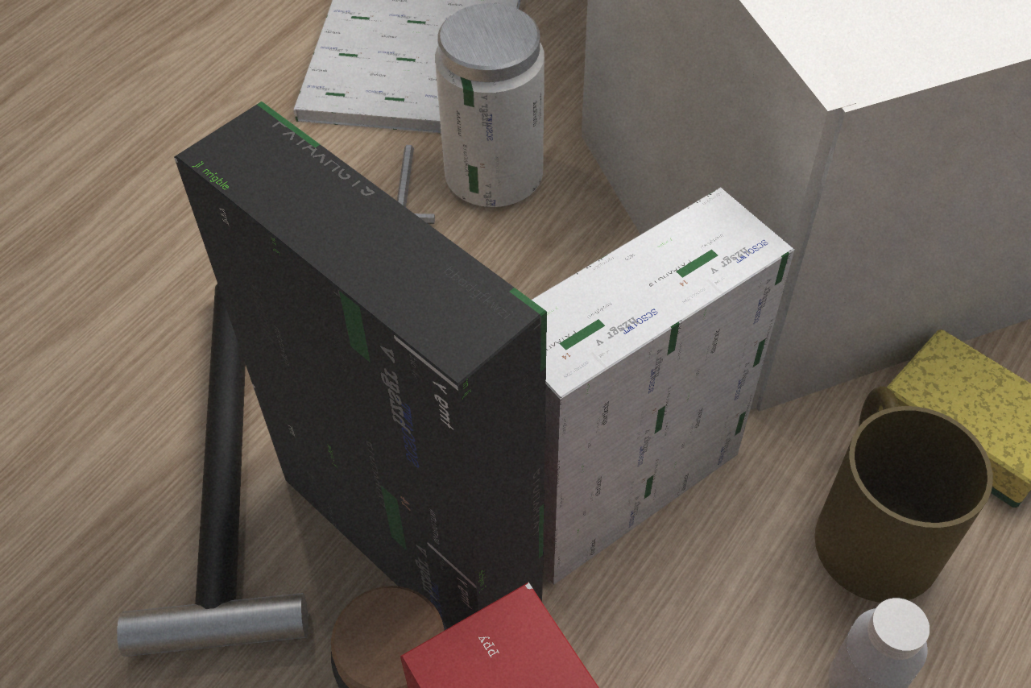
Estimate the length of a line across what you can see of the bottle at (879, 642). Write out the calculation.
True size ≈ 4.9 cm
Edges: (842, 642), (926, 642)
Apparent size = 926 - 842 = 84 px
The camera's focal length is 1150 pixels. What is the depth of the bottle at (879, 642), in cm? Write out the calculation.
Depth = focal length × true size / apparent size = 1150 × 4.9 / 84 = 67.1 cm
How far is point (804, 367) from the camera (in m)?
0.784
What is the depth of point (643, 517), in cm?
75.5
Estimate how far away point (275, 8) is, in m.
1.083
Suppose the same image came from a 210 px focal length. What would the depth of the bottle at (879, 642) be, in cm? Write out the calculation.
Depth = focal length × true size / apparent size = 210 × 4.9 / 84 = 12.2 cm
